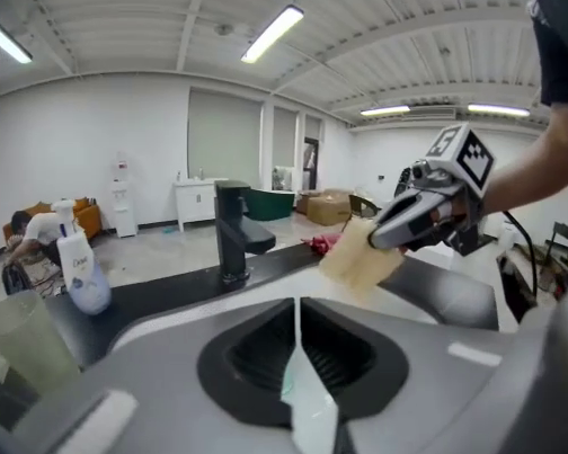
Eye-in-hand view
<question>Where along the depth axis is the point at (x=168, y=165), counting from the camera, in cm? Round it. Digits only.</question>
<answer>258</answer>
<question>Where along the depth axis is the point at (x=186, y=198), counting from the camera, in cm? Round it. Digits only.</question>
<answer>251</answer>
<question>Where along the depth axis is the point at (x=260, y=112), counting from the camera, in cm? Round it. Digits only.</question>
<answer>330</answer>
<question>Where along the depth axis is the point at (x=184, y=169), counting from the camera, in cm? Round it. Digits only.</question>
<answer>278</answer>
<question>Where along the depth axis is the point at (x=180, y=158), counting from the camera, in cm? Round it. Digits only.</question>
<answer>268</answer>
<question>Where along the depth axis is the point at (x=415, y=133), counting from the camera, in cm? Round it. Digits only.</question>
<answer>327</answer>
